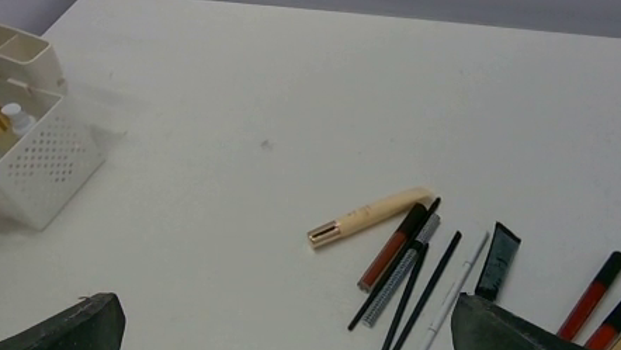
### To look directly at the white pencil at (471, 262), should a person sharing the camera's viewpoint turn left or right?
right

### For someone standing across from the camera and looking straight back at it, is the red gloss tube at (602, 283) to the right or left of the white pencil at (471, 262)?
left

